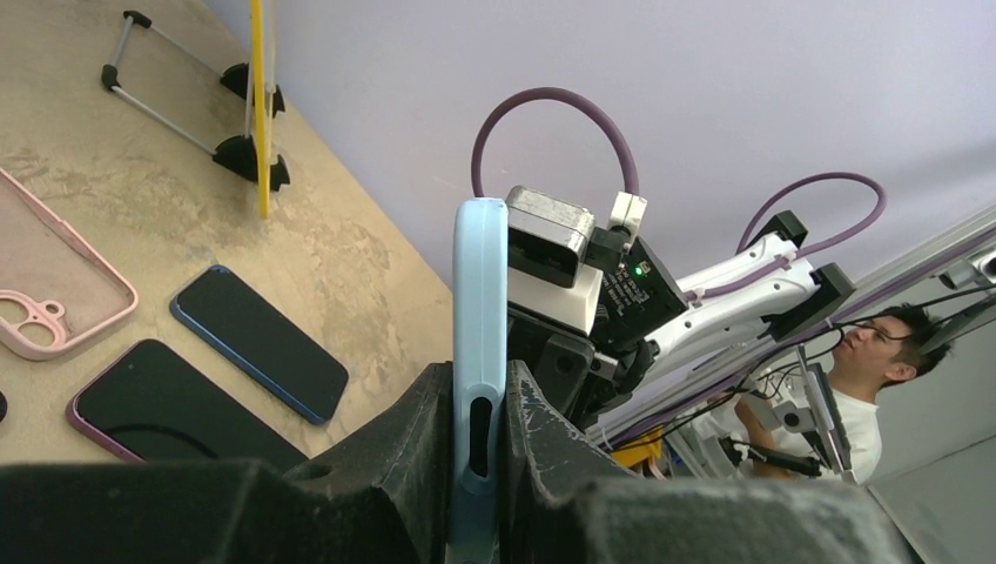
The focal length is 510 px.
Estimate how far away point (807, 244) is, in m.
0.727
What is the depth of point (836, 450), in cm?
67.0
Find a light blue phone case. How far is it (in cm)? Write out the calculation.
Location: (482, 216)
Endpoints: (454, 380), (506, 381)
Span in the image = sqrt((506 - 454)**2 + (381 - 380)**2) = 52 px
True span ~ 1.1 cm
Distance from the camera = focal length * true span / span in the image = 510 * 1.1 / 52 = 10.8 cm
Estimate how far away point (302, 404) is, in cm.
39.3
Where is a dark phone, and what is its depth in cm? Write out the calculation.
Location: (216, 306)
Endpoints: (190, 284), (339, 400)
Span in the image = sqrt((339 - 190)**2 + (400 - 284)**2) = 189 px
True span ~ 14.5 cm
Distance from the camera = focal length * true span / span in the image = 510 * 14.5 / 189 = 39.1 cm
